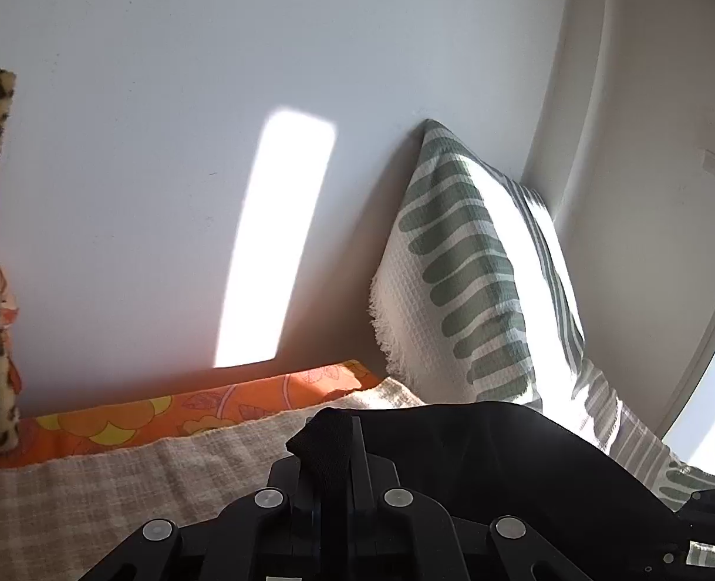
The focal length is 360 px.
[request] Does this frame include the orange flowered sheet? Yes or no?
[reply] Yes.
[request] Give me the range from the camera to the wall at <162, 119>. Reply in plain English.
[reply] Roughly 31.1cm.
